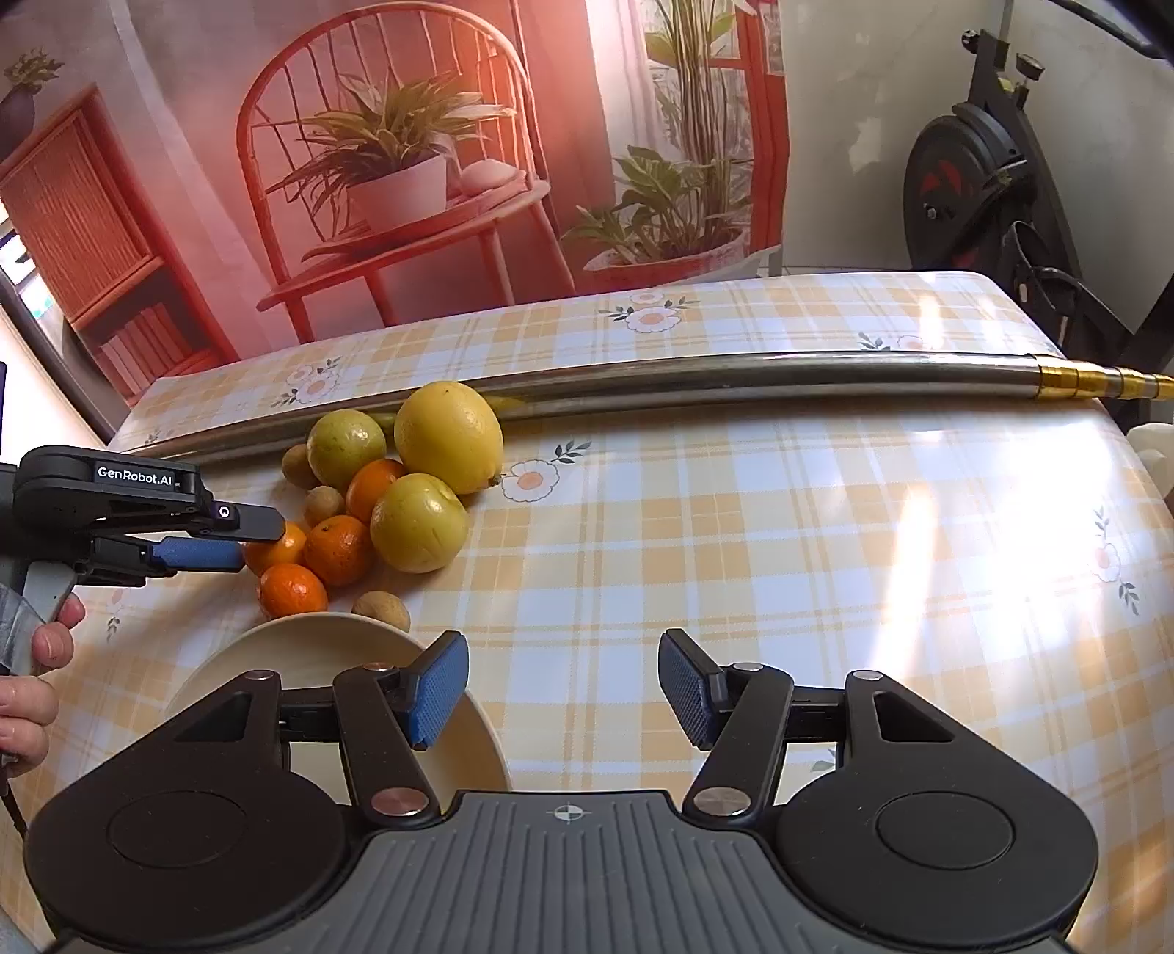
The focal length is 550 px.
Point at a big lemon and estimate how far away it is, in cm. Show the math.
Location: (446, 428)
Endpoints: (400, 410), (502, 459)
Size in the image = √((502 - 400)² + (459 - 410)²) = 113 px
Real size ≈ 5.9 cm
Distance = focal length × real size / size in the image = 550 × 5.9 / 113 = 28.7 cm
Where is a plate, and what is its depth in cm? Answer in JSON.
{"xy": [312, 647], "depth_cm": 23.1}
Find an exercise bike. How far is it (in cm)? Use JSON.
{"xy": [984, 207], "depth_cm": 63.9}
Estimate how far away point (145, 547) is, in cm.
23.1
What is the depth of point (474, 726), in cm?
19.0
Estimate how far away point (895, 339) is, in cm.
31.4
